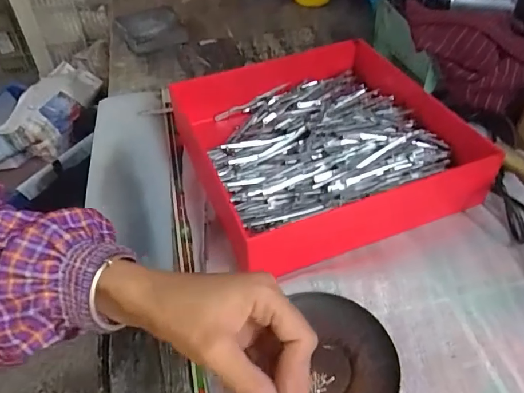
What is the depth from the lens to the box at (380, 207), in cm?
49.5
